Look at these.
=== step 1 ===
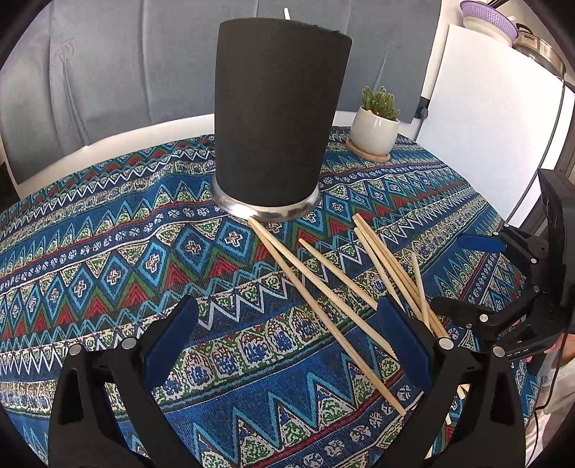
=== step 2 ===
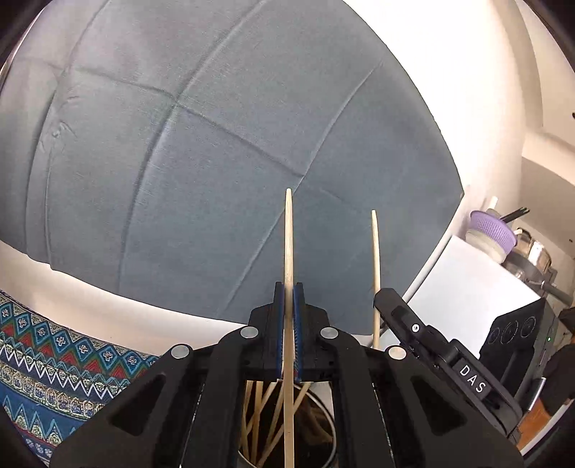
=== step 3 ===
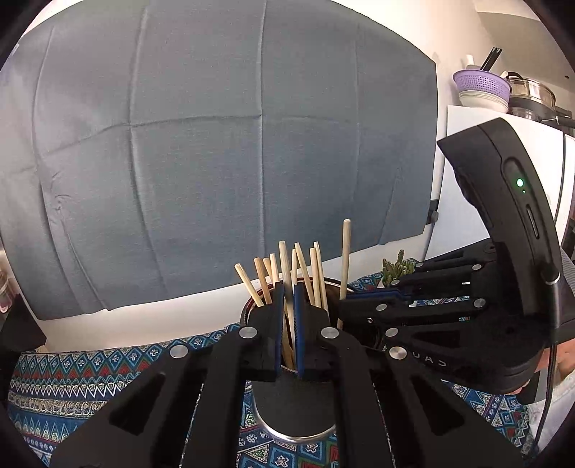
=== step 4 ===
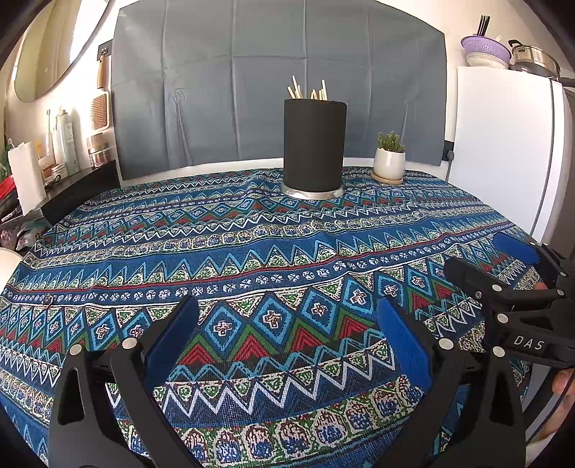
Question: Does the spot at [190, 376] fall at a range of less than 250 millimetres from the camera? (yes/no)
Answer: Yes.

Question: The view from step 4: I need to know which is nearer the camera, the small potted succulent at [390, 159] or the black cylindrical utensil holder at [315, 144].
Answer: The black cylindrical utensil holder.

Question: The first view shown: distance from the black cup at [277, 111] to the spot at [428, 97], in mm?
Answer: 813 millimetres.

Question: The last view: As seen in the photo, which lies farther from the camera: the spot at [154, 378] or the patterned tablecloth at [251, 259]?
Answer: The patterned tablecloth at [251, 259].

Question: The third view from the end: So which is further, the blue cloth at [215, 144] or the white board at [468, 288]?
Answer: The white board.

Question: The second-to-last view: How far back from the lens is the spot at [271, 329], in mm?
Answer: 84 millimetres.

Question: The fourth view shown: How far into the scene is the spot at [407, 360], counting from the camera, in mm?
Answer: 70 millimetres.

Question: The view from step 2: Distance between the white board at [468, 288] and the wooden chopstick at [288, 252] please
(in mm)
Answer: 773 millimetres.

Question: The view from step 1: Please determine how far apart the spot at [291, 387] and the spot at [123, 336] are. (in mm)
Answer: 113 millimetres.

